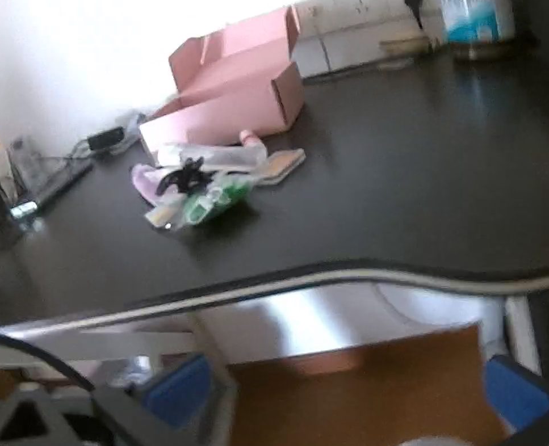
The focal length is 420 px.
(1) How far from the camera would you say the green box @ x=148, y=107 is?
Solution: Not visible.
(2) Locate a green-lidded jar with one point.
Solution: Not visible.
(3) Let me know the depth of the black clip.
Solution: 317 millimetres.
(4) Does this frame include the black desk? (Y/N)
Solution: Y.
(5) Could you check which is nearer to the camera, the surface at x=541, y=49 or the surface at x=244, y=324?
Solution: The surface at x=541, y=49.
